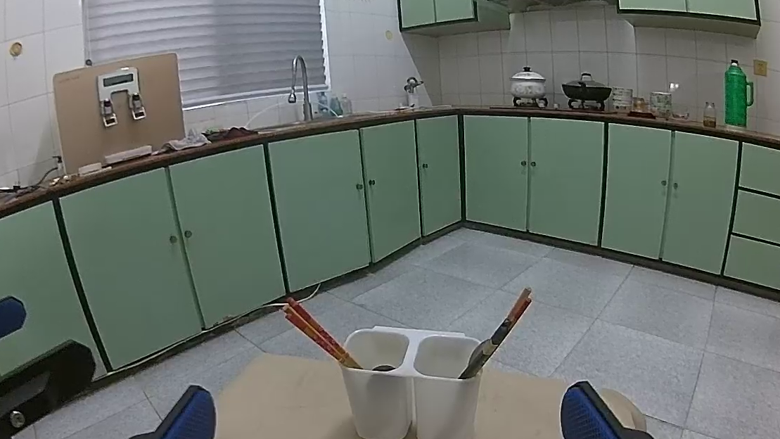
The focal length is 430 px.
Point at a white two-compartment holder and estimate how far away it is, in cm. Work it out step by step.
Location: (424, 392)
Endpoints: (344, 379), (477, 394)
Size in the image = sqrt((477 - 344)**2 + (394 - 379)**2) = 134 px
Real size ~ 14.0 cm
Depth = focal length * real size / size in the image = 430 * 14.0 / 134 = 44.9 cm
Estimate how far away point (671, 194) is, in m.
1.815
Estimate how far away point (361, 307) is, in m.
1.911
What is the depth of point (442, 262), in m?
2.316
